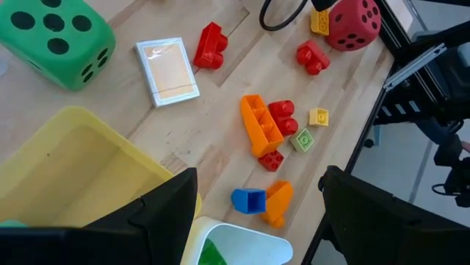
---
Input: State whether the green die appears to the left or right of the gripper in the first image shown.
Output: Left
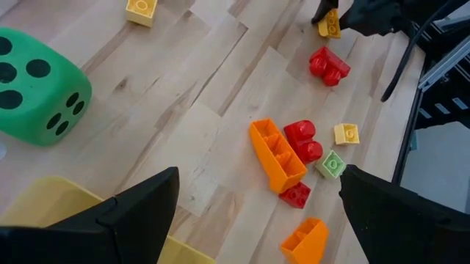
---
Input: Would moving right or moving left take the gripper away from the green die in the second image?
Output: Right
